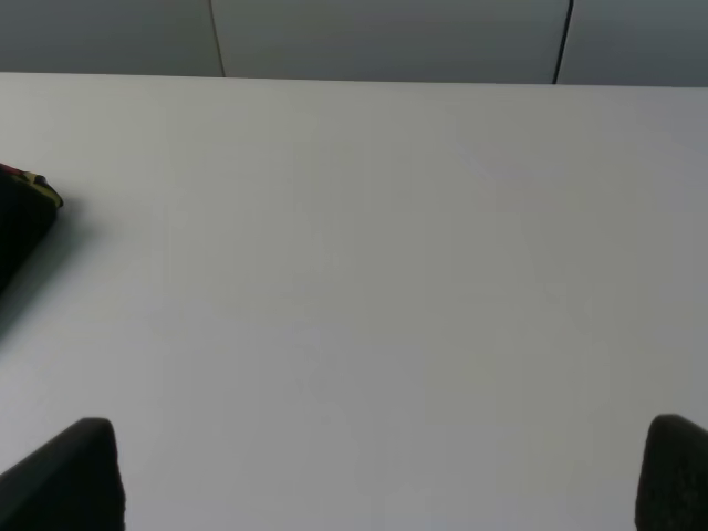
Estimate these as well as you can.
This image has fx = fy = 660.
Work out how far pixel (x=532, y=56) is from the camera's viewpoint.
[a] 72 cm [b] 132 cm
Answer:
a
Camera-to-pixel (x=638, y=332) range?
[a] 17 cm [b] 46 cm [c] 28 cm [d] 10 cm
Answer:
b
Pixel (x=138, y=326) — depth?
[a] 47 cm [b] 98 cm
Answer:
a
